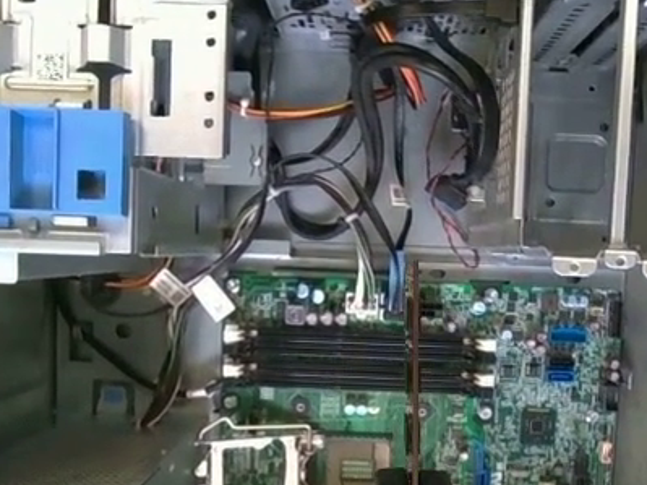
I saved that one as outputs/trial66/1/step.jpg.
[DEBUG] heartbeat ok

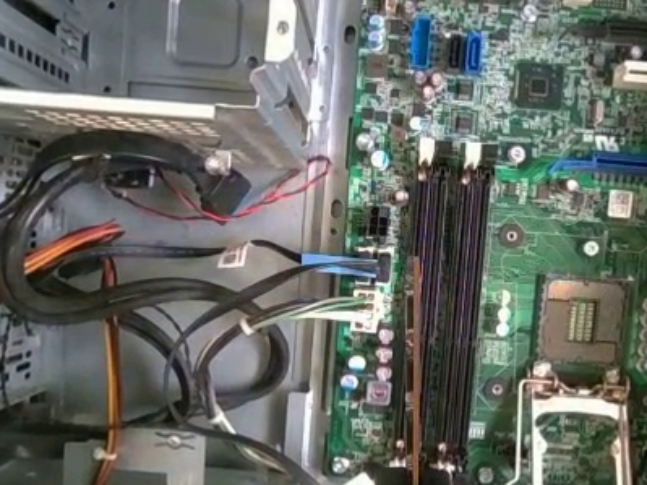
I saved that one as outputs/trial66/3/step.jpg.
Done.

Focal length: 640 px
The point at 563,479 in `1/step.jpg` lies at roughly 377 mm from the camera.
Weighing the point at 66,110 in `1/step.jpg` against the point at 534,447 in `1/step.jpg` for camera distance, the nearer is the point at 66,110 in `1/step.jpg`.
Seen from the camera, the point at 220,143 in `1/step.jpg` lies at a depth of 247 mm.
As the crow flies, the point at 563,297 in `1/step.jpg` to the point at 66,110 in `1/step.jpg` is 286 mm.
